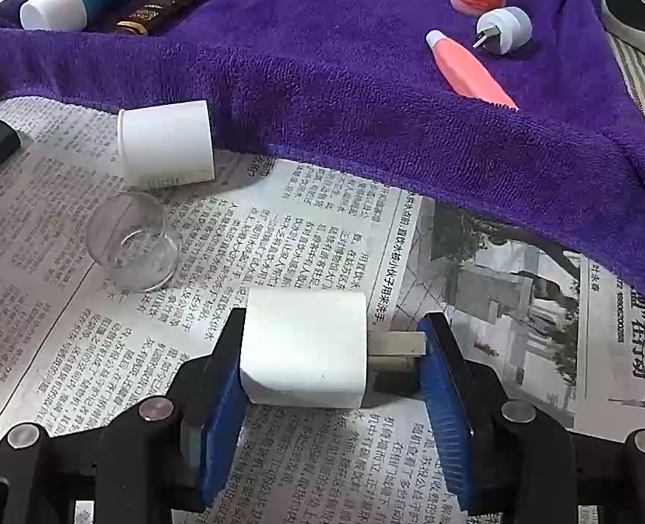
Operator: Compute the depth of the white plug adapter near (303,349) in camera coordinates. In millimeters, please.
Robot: ~100mm
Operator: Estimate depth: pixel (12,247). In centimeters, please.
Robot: ~14.3cm
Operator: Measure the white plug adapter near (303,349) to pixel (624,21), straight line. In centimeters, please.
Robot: ~29.0cm
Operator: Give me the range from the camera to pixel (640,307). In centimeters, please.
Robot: ~13.0cm
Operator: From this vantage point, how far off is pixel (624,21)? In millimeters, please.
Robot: ~218mm
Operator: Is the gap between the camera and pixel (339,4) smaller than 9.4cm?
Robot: Nope
